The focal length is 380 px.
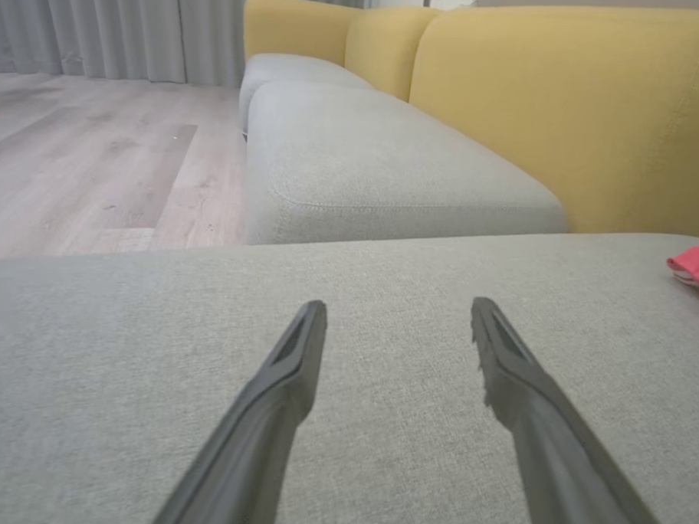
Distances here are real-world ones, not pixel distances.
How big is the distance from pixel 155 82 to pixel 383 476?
12.468ft

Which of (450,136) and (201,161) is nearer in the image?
(450,136)

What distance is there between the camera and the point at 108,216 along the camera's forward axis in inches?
46.39

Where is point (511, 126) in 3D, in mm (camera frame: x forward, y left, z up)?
(890, -398, 336)

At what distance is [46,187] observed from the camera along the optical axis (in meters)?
1.32

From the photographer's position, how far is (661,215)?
1.976 ft

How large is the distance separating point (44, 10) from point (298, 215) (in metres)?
3.65

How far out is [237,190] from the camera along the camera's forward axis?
4.706ft

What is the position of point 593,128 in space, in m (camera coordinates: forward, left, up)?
(0.657, -0.458, 0.254)

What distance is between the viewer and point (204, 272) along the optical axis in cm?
30.9

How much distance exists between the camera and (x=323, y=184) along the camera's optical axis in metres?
0.58

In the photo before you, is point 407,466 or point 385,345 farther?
point 385,345

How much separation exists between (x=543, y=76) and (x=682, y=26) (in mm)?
284

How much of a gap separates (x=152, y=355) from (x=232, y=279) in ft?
0.29

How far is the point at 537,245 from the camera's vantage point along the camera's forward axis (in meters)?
0.40

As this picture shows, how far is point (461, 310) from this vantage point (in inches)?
10.57

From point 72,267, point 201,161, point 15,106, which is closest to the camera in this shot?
point 72,267

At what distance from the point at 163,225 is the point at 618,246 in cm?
114.4

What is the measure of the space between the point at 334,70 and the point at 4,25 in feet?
8.77

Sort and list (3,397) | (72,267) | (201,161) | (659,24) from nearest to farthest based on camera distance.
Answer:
(3,397)
(72,267)
(659,24)
(201,161)

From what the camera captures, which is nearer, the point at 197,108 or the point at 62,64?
the point at 197,108

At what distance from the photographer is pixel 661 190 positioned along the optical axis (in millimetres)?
581

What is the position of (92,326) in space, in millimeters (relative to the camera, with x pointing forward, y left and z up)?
(245, 157, -40)
